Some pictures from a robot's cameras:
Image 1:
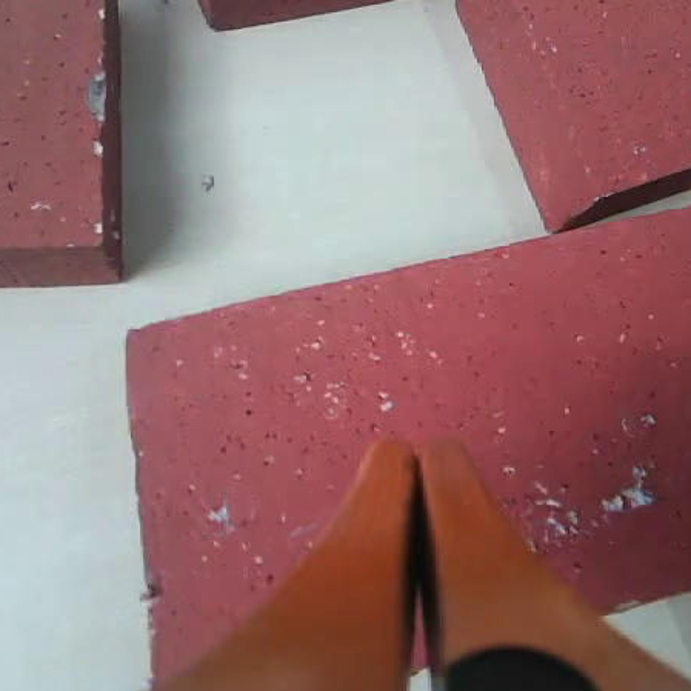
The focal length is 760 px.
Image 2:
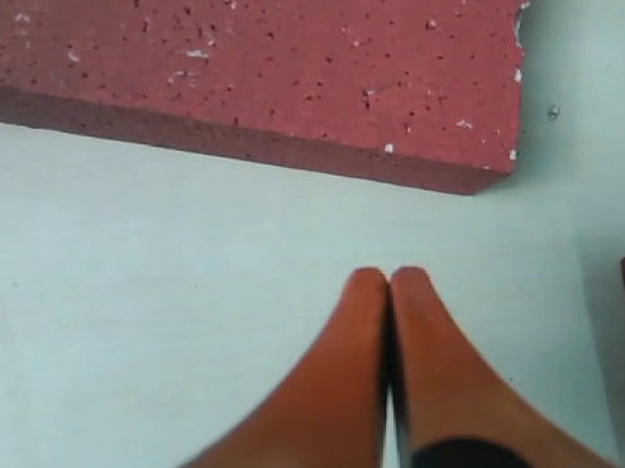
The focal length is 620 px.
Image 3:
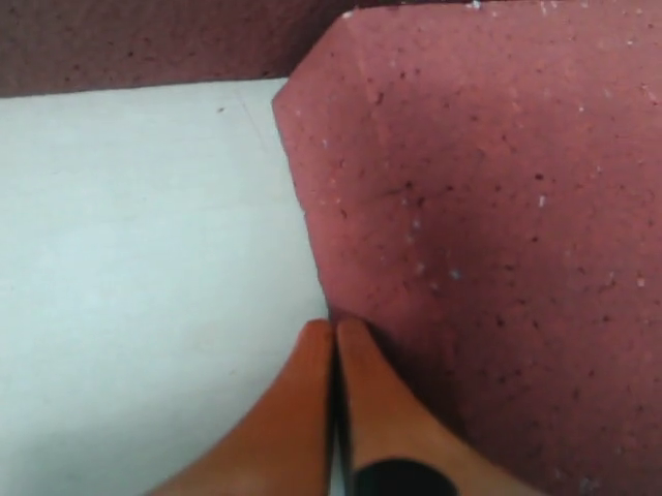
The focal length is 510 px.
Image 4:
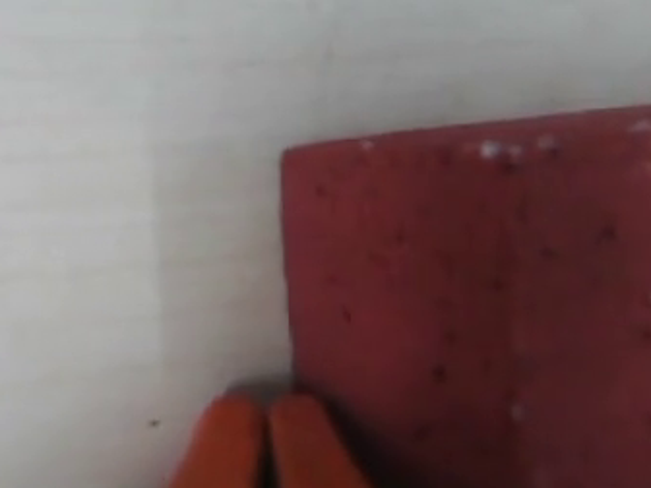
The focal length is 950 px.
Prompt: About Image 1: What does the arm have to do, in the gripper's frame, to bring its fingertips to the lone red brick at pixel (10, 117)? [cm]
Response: I'd say 12.9 centimetres left, 4.0 centimetres up and 14.9 centimetres forward.

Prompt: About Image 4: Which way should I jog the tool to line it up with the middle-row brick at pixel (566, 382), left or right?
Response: The answer is right.

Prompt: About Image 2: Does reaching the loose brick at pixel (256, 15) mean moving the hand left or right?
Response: Looks like left.

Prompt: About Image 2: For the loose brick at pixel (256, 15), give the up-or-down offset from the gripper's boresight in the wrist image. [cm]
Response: Go 4.3 centimetres up.

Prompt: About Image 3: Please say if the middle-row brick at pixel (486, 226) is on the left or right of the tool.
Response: Right!

